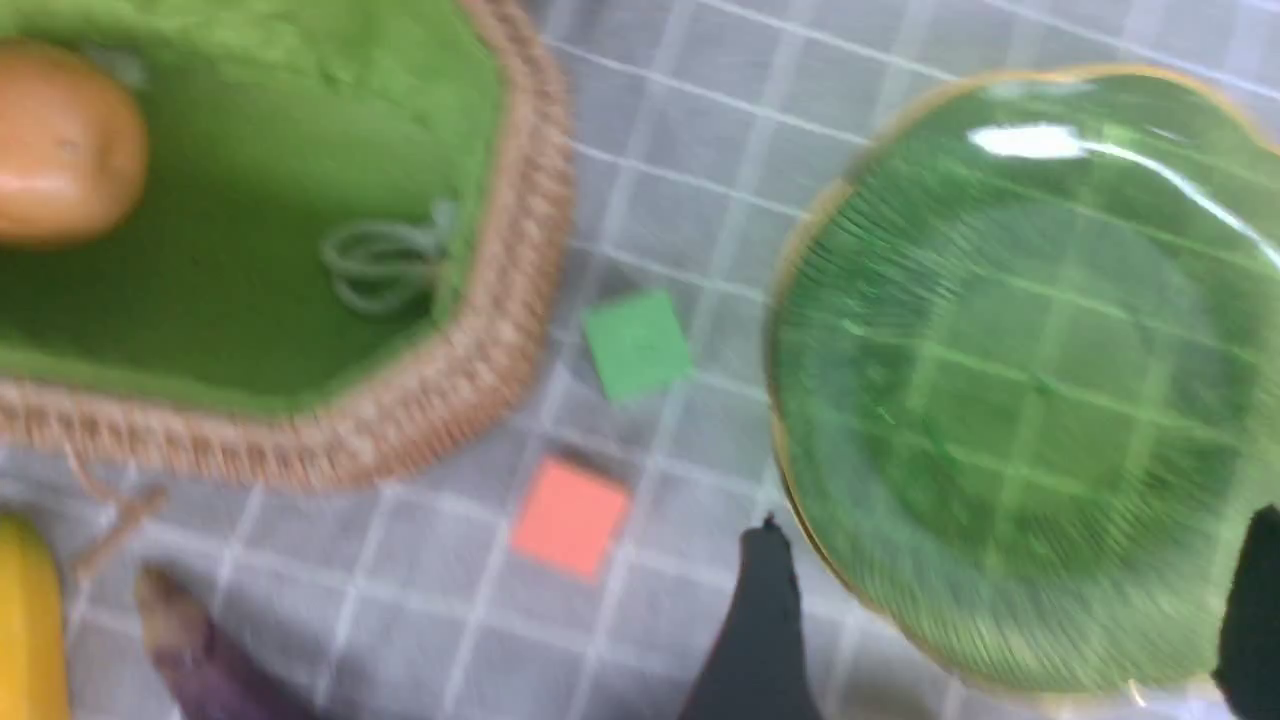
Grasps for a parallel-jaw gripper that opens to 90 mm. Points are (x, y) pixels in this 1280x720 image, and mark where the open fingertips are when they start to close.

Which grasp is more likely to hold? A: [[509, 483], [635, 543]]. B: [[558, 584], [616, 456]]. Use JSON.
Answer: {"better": "B", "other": "blocked"}

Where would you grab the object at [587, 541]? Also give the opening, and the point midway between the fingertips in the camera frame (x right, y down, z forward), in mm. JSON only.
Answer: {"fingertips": [[478, 577], [669, 455]], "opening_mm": 87, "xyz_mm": [-33, 54, 352]}

